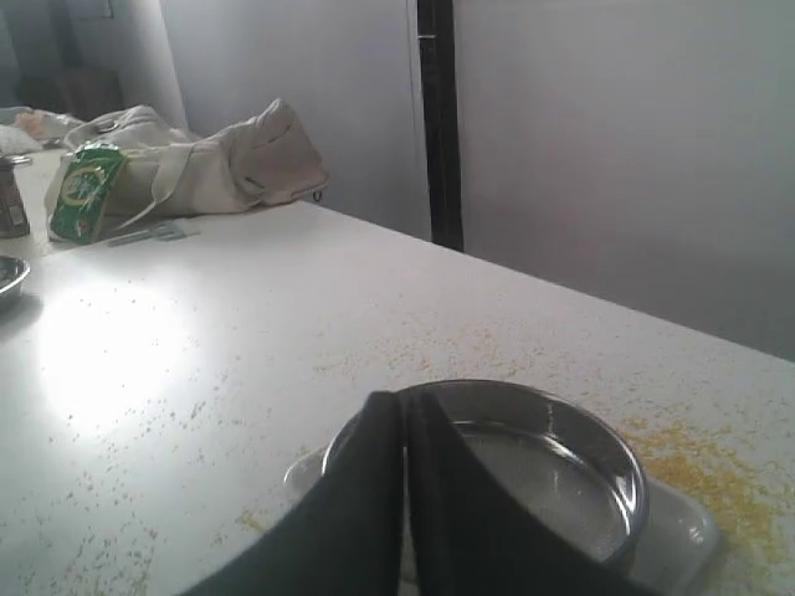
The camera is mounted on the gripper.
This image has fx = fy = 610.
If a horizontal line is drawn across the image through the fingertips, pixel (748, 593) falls below it.
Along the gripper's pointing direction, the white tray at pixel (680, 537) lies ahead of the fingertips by 19.3 centimeters.
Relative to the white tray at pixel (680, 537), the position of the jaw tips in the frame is higher.
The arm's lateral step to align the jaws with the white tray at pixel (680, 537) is 17.5 centimeters to the right.
